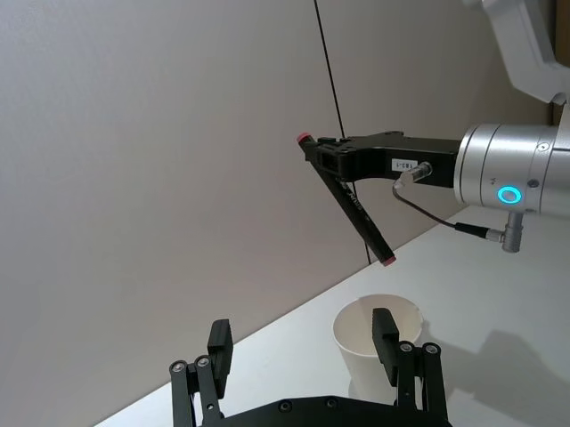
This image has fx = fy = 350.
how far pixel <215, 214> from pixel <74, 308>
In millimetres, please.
202 mm.

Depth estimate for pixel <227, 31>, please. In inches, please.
17.2 in.

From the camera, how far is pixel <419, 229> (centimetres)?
68.5 cm.

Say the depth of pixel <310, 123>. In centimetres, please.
52.0 cm.

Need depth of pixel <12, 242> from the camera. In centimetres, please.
37.5 cm.

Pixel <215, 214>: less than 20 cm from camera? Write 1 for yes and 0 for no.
0

